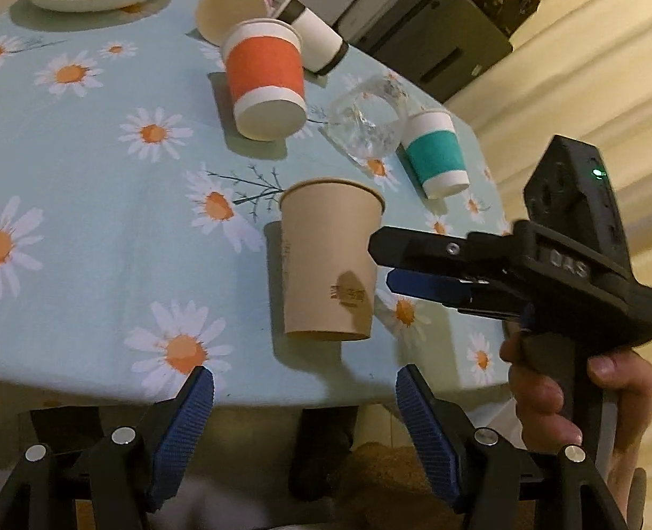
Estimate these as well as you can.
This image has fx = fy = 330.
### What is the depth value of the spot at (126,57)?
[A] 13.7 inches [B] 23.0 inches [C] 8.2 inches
C

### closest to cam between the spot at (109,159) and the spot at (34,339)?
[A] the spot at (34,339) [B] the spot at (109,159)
A

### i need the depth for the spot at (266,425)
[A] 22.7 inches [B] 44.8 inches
A

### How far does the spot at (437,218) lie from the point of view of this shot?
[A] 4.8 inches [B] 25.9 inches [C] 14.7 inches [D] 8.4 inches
C

